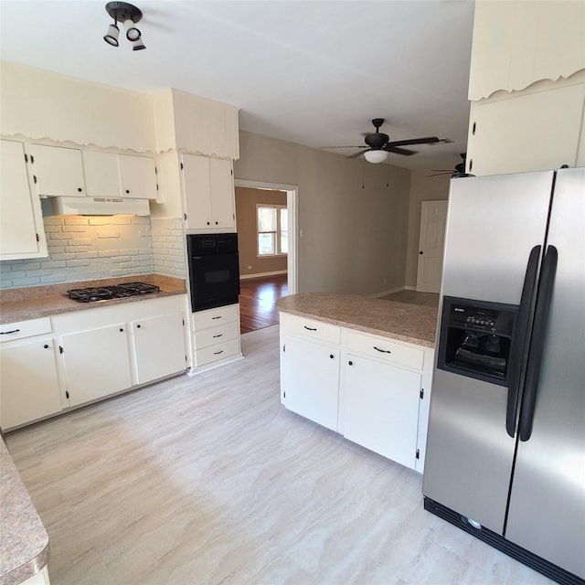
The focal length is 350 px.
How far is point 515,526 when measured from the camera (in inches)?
62.7

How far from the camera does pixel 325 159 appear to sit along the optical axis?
5578 mm

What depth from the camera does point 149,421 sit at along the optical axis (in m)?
2.79

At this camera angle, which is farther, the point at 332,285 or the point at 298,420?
the point at 332,285

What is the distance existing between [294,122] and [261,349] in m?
2.71

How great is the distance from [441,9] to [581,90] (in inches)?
34.5

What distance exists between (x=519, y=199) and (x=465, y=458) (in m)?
1.22

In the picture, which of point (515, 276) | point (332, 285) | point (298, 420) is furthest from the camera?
point (332, 285)

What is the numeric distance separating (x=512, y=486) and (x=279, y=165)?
439 centimetres

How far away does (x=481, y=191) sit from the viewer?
1.49 meters

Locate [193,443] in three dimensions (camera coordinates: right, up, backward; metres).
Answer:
(-0.71, -1.09, -2.50)

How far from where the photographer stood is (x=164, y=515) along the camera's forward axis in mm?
1899

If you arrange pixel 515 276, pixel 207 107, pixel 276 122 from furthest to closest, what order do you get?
pixel 276 122, pixel 207 107, pixel 515 276

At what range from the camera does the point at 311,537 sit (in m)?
1.75

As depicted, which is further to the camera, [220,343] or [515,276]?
[220,343]

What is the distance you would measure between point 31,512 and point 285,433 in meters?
1.94

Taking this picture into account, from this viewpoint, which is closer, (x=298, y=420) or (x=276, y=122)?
(x=298, y=420)

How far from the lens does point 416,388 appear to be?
1987mm

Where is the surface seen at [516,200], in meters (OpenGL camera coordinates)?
(0.91, 0.37, -1.41)

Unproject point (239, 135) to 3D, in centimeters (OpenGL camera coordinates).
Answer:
(-65, 195, -432)

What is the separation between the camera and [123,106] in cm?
312

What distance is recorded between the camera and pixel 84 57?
2475 mm

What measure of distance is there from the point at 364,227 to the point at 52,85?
16.8 ft
